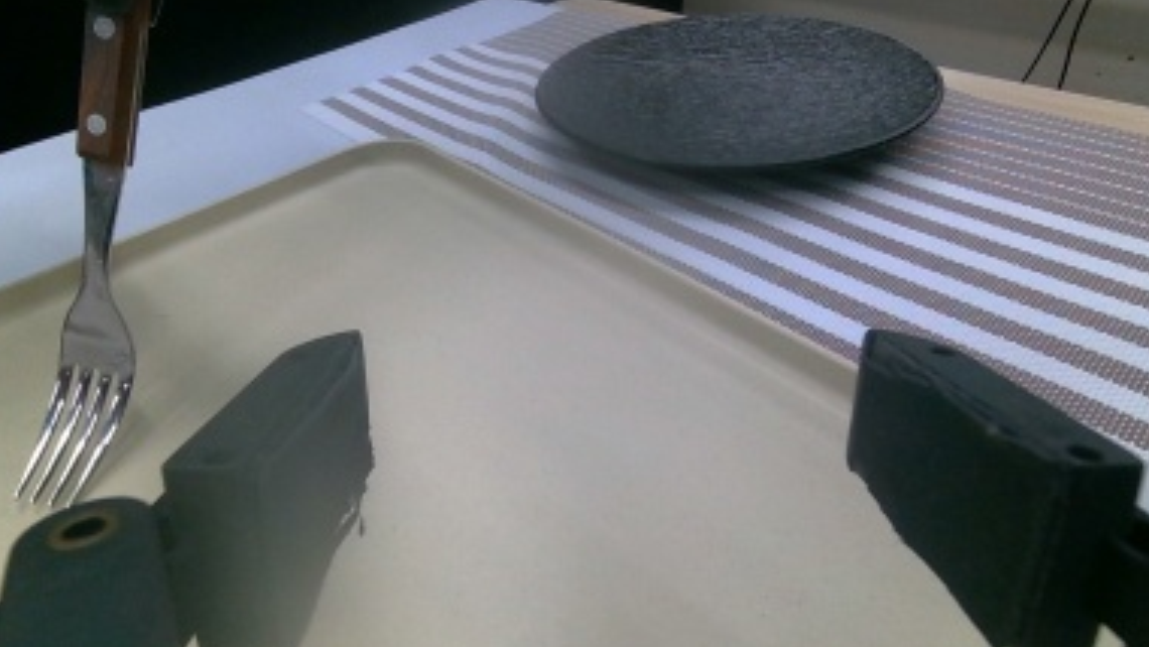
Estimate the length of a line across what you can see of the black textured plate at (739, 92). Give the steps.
True size ≈ 20.1 cm
Edges: (536, 92), (941, 92)
Apparent size = 941 − 536 = 405 px
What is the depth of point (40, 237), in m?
0.331
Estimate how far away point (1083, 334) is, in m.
0.218
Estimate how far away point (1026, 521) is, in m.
0.066
